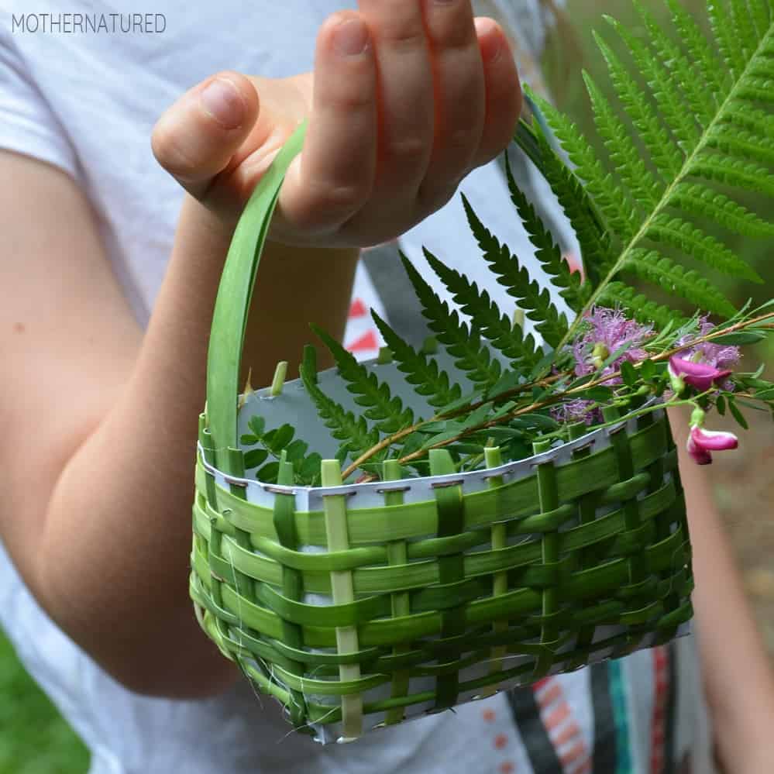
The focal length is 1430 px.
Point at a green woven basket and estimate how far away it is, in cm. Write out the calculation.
Location: (423, 549)
Endpoints: (195, 493), (688, 610)
Size in the image = √((688 - 195)² + (610 - 493)²) = 507 px
True size ≈ 13.0 cm
Depth = focal length × true size / size in the image = 1430 × 13.0 / 507 = 36.7 cm
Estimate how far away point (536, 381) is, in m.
0.398
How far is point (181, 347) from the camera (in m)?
0.462
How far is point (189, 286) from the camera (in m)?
0.450
